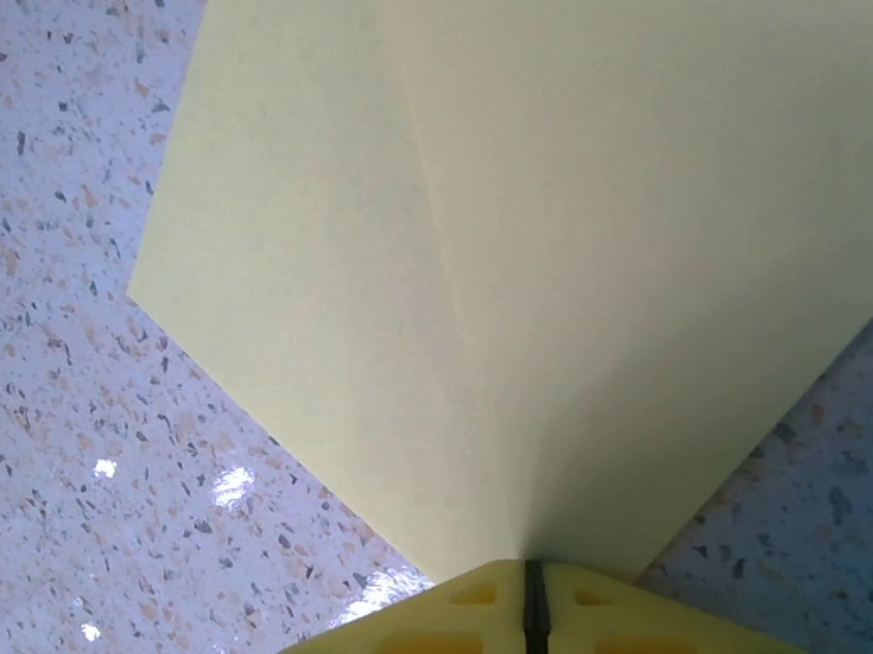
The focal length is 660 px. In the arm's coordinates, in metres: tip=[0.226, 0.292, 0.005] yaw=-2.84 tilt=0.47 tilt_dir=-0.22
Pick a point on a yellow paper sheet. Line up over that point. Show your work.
Yellow paper sheet: pixel (522, 217)
Going straight down, the gripper lands at: (537, 595)
Gap right in the picture ~ 0.001 m
Gap up in the picture ~ 0.052 m
Picture right, in the arm's axes = (cos(yaw), sin(yaw)) = (cos(-2.84), sin(-2.84)) = (-0.955, -0.297)
Picture up, in the arm's axes = (-sin(yaw), cos(yaw)) = (0.297, -0.955)
Move = gap right * picture right + gap up * picture up = 0.001 * (-0.955, -0.297) + 0.052 * (0.297, -0.955) = (0.014, -0.050) m
Goal = tip + move = (0.226, 0.292) + (0.014, -0.050) = (0.240, 0.242) m
Distance to move = sqrt(0.014**2 + (-0.050)**2) = 0.052 m
Lined up already (within 0.02 m)? 0.052 >= 0.02, so no
